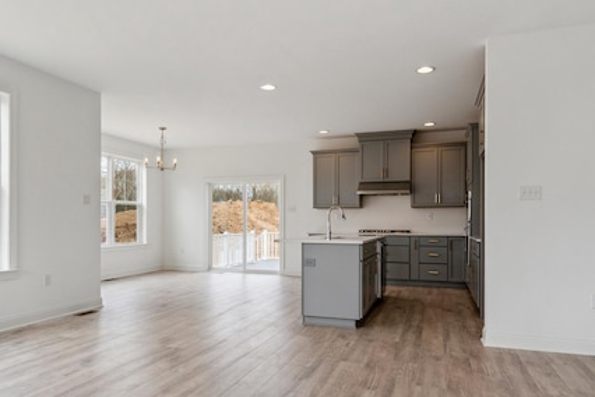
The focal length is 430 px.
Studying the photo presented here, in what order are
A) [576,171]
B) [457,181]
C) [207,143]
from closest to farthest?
[576,171] < [457,181] < [207,143]

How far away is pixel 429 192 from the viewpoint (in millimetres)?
7185

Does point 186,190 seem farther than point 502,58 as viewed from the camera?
Yes

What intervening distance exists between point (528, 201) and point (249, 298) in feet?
11.8

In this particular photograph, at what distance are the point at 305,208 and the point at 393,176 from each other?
1.83m

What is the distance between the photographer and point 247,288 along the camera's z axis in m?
6.56

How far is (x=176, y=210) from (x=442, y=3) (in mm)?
7049

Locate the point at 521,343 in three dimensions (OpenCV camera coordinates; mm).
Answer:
(1847, 1202, 3524)

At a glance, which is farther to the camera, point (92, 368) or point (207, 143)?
point (207, 143)

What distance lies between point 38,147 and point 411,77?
398 centimetres

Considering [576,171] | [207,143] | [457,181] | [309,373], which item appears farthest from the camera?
[207,143]

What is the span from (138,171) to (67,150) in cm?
385

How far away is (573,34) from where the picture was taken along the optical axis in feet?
11.7

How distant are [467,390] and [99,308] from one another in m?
4.17

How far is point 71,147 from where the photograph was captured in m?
4.73

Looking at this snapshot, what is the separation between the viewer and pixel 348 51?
3.97 m

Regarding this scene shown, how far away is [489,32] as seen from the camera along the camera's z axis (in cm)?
364

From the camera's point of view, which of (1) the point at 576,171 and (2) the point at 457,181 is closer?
(1) the point at 576,171

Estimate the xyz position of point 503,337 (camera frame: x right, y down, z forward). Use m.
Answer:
(1.72, 1.17, 3.57)

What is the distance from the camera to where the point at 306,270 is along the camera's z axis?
14.3 ft

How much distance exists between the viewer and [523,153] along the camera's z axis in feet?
11.9

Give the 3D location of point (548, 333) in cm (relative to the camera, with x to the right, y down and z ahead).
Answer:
(203, 110, 349)

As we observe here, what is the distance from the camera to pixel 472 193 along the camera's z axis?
557 centimetres
